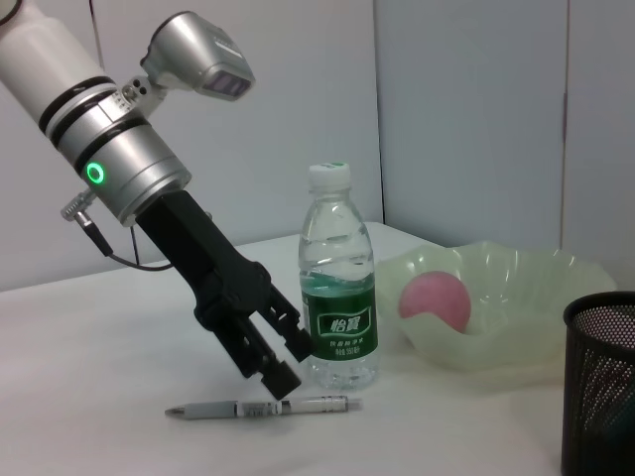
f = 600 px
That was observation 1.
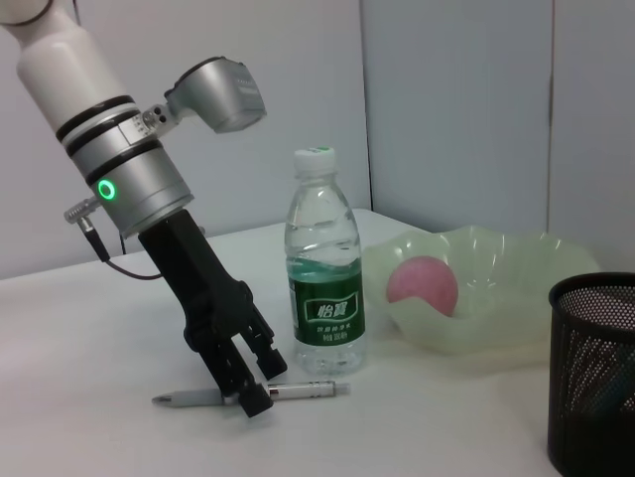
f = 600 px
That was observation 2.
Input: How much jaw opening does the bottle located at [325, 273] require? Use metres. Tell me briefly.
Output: Around 0.059 m across.
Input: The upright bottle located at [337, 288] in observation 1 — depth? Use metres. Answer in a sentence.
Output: It's 0.458 m away.
